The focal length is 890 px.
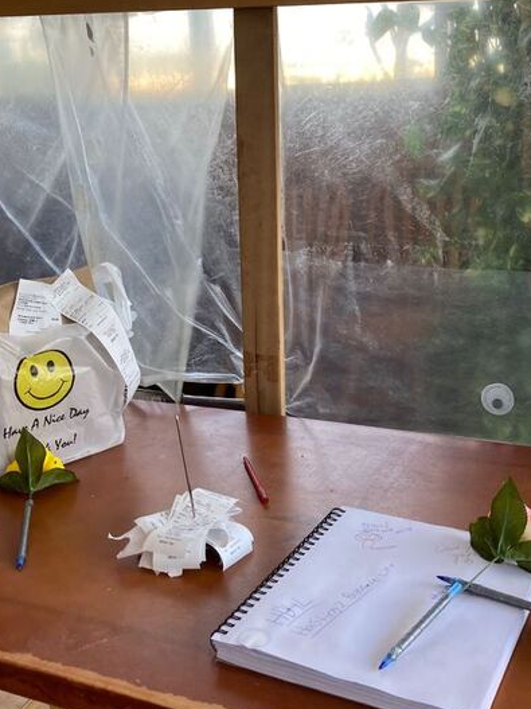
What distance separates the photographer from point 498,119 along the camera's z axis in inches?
49.9

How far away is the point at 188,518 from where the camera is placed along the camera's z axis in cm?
106

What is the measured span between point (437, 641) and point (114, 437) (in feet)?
2.18

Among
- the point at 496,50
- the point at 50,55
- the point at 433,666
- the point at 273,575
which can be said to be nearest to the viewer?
the point at 433,666

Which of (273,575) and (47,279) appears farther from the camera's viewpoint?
(47,279)

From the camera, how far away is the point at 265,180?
135cm

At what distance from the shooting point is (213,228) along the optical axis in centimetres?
150

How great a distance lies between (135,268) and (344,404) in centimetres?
43

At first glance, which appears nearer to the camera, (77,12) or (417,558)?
(417,558)

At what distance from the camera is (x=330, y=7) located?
131 cm

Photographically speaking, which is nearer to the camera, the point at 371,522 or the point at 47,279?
the point at 371,522

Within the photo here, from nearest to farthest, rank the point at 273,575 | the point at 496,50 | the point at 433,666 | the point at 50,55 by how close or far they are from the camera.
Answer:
the point at 433,666, the point at 273,575, the point at 496,50, the point at 50,55

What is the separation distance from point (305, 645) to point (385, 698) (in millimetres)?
89

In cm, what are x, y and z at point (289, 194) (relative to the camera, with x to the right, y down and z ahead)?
(4, -26, 143)

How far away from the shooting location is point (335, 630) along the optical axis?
0.83 meters

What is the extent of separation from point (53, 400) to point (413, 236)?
60cm

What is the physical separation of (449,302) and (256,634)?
2.32 ft

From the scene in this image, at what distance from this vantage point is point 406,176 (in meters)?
1.35

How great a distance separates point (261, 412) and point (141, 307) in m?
0.29

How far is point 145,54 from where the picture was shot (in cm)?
143

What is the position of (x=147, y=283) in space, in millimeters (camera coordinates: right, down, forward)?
(-207, -125, 1549)

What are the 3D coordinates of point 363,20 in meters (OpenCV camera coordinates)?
(0.15, -0.50, 1.30)

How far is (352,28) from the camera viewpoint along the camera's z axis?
1.31 m
